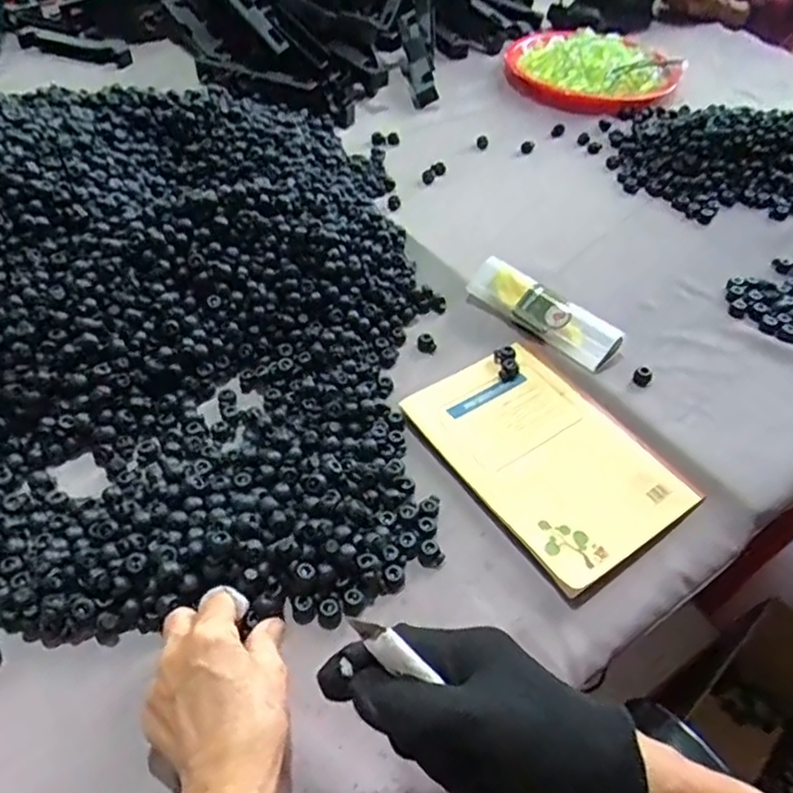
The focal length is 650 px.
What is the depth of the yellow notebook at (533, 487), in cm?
50.9
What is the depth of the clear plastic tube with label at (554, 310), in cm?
59.2
